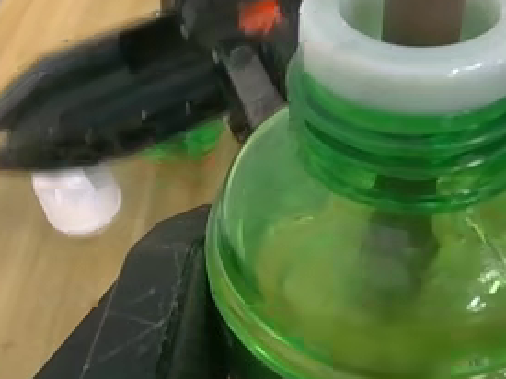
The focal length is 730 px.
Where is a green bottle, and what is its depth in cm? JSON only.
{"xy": [409, 247], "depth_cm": 6.6}
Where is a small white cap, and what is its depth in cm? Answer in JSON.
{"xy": [78, 197], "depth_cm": 24.4}
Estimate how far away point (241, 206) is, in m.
0.074
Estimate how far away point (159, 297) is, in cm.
6.9
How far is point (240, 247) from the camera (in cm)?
7.3
